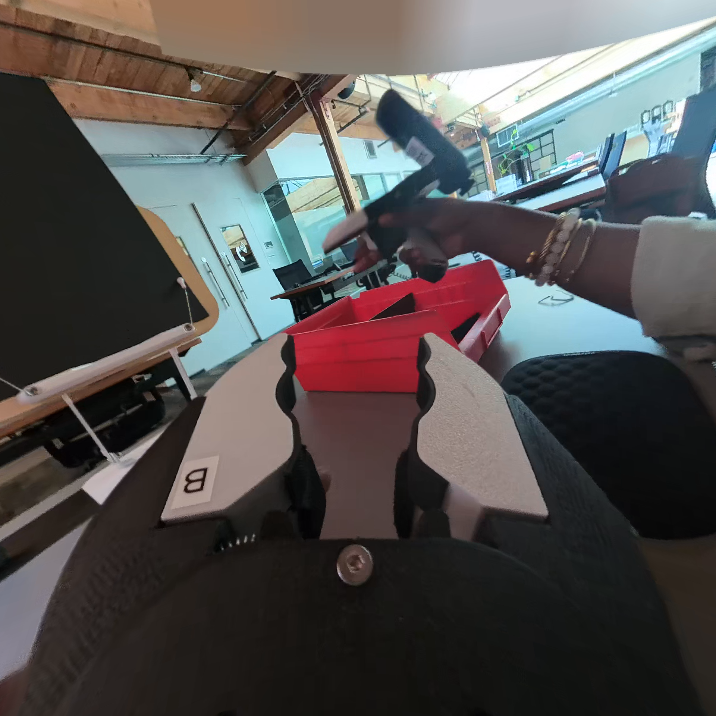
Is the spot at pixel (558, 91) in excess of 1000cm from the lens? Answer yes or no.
No.
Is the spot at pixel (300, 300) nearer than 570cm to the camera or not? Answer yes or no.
Yes.
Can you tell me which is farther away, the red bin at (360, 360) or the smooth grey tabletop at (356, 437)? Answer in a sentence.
Looking at the red bin at (360, 360) and the smooth grey tabletop at (356, 437), the one further back is the red bin.
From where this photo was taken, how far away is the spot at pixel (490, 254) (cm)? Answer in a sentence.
From the lens, the spot at pixel (490, 254) is about 32.3cm away.
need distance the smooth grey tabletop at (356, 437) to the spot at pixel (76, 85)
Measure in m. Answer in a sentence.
Measured in 3D, the distance from the smooth grey tabletop at (356, 437) to the spot at pixel (76, 85) is 5.103m.
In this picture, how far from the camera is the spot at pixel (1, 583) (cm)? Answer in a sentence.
The estimated depth of the spot at pixel (1, 583) from the camera is 30.7cm.
